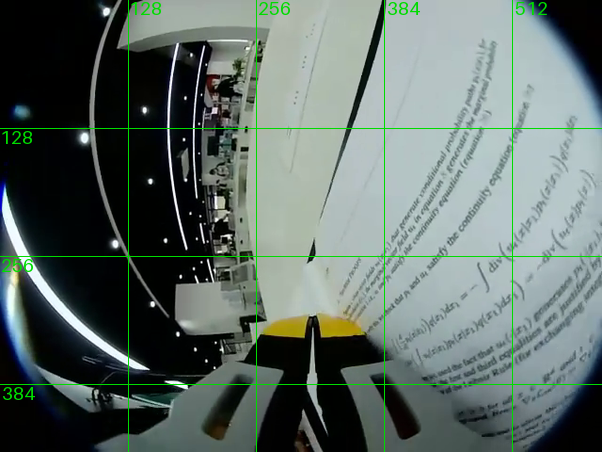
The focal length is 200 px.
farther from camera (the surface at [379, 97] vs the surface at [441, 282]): the surface at [379, 97]
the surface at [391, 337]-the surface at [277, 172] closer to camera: the surface at [391, 337]
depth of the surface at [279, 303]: 35.2 cm
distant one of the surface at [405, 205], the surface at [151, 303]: the surface at [151, 303]
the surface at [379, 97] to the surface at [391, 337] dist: 11.1 cm
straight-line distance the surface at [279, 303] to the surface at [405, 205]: 33.0 cm
